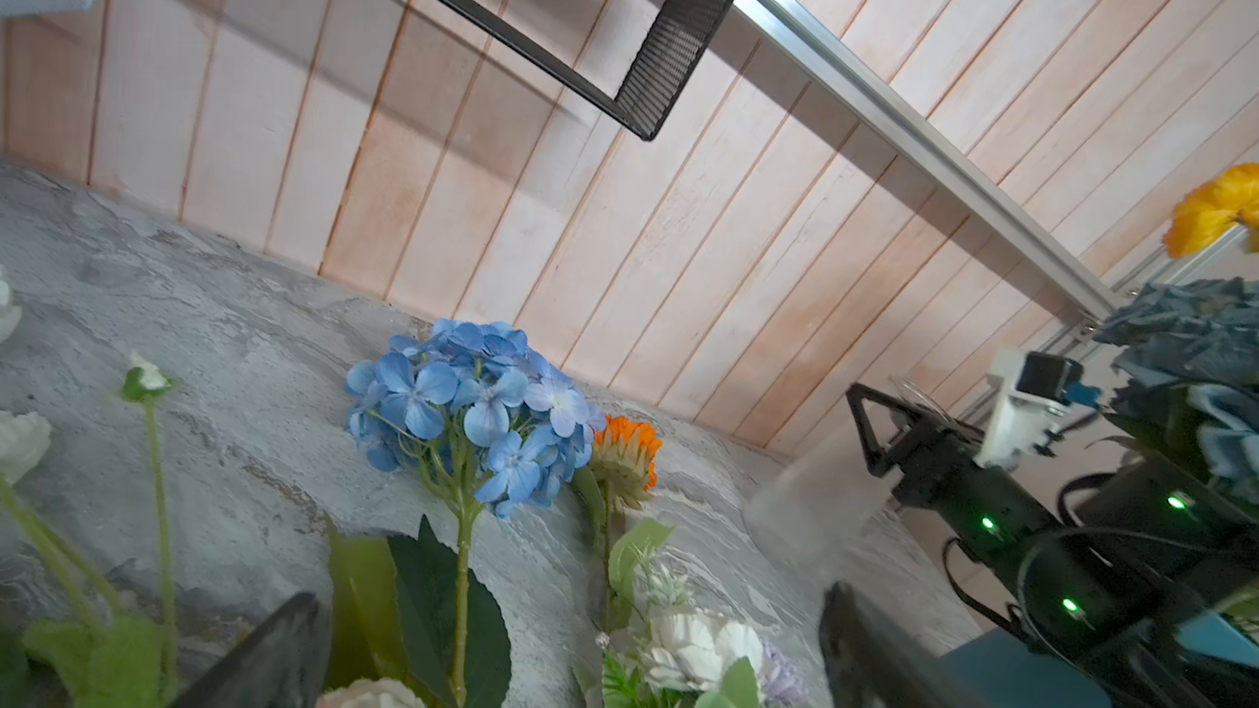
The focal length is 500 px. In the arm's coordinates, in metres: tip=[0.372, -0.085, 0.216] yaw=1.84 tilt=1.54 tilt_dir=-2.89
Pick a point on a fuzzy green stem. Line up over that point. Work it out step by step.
Fuzzy green stem: pixel (4, 491)
Going straight down, the gripper lands: below the picture
Error right in the picture ≈ -0.171 m
Error up in the picture ≈ 0.097 m
Picture right, in the arm's axes = (cos(yaw), sin(yaw)) = (cos(1.84), sin(1.84)) = (-0.266, 0.964)
Picture up, in the arm's axes = (-sin(yaw), cos(yaw)) = (-0.964, -0.266)
Move = error right × picture right + error up × picture up = -0.171 × (-0.266, 0.964) + 0.097 × (-0.964, -0.266) = (-0.048, -0.191) m
New position = tip + move = (0.372, -0.085) + (-0.048, -0.191) = (0.324, -0.276) m
Distance to move = √((-0.048)² + (-0.191)²) = 0.197 m
Lined up already (within 0.02 m)? 0.197 ≥ 0.02, so no
